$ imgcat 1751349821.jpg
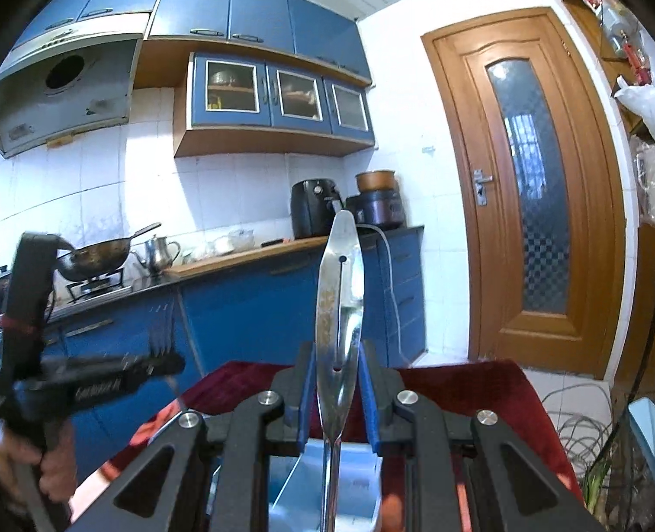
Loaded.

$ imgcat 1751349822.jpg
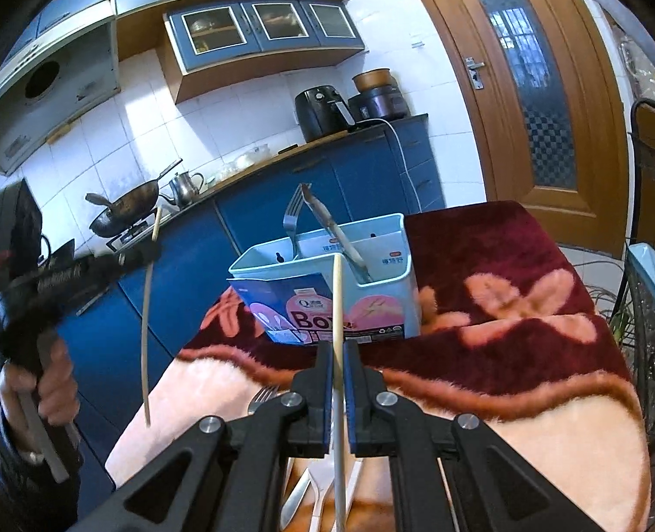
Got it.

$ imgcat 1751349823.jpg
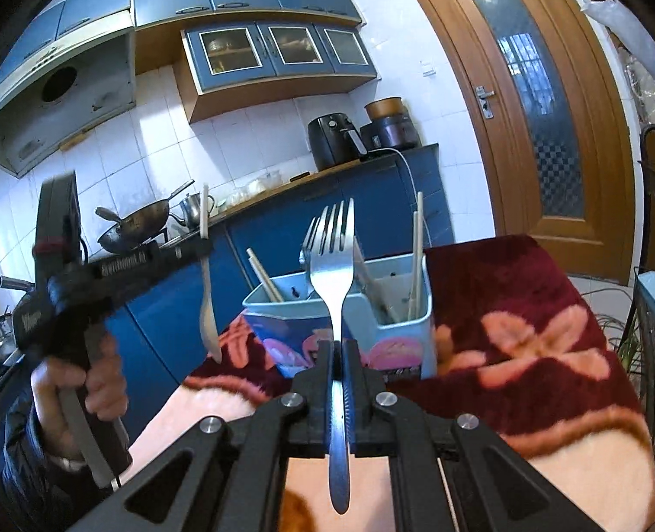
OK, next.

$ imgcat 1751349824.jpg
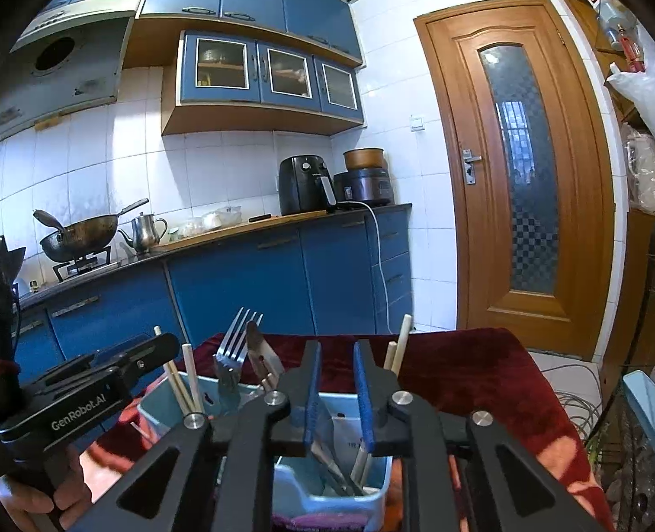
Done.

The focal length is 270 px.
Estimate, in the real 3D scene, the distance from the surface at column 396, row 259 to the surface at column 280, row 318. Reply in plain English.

From the surface at column 396, row 259 to the surface at column 280, row 318 it is 0.76 meters.

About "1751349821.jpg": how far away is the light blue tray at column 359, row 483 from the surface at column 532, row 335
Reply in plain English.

distance from the surface at column 532, row 335 to the light blue tray at column 359, row 483 is roughly 1.33 meters

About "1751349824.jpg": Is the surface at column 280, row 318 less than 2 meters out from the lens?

Yes.

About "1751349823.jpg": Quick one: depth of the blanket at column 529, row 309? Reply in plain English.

Along the camera's viewing axis, the blanket at column 529, row 309 is 0.25 meters out.

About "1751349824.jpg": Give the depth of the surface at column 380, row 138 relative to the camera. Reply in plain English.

The image puts the surface at column 380, row 138 at a depth of 1.43 meters.

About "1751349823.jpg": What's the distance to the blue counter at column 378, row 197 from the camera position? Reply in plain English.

Judging by eye, the blue counter at column 378, row 197 is 1.12 meters from the camera.

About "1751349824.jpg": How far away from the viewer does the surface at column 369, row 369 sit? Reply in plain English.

The surface at column 369, row 369 lies at roughly 0.09 meters from the camera.

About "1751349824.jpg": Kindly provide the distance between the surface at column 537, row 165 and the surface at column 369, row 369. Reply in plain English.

The distance separating the surface at column 537, row 165 and the surface at column 369, row 369 is roughly 1.34 meters.

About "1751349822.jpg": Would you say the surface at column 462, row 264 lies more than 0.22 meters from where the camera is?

Yes.

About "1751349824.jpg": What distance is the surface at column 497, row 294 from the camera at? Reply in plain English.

The depth of the surface at column 497, row 294 is 1.17 meters.

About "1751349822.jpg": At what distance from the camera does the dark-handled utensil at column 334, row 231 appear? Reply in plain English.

The image puts the dark-handled utensil at column 334, row 231 at a depth of 0.27 meters.

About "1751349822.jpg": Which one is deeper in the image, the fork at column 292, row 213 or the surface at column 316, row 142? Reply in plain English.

Of the surface at column 316, row 142 and the fork at column 292, row 213, the more distant from the viewpoint is the surface at column 316, row 142.

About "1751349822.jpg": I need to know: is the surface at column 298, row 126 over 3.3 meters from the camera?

No.

